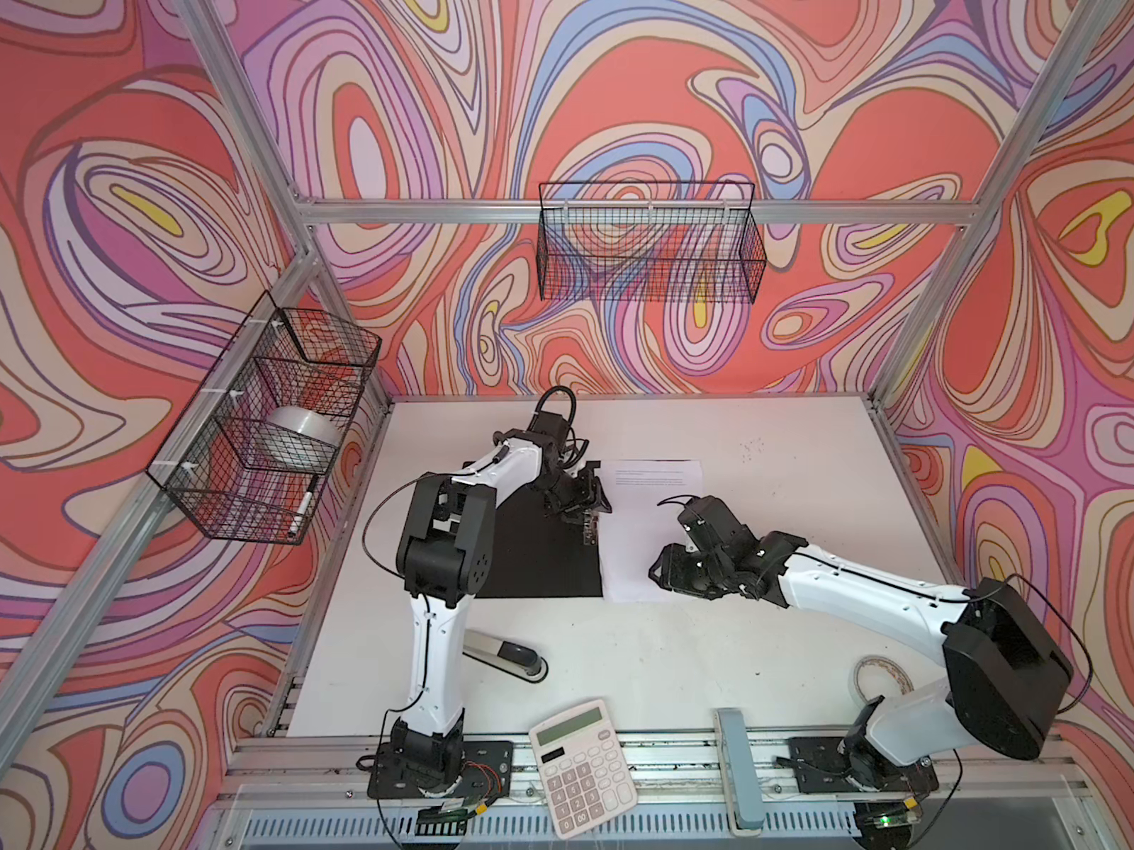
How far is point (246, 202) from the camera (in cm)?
81.9
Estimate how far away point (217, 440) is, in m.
0.70
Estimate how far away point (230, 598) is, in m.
0.77
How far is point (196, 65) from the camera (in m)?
0.73
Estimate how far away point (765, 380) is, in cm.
126.3
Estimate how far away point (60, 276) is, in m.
0.53
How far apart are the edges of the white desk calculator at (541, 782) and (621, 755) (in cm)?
11.7
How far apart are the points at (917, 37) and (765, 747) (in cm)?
107.2
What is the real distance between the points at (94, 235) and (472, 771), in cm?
80.0
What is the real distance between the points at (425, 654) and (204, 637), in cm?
36.1
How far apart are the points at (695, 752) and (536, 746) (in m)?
0.24
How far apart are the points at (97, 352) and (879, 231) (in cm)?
118.8
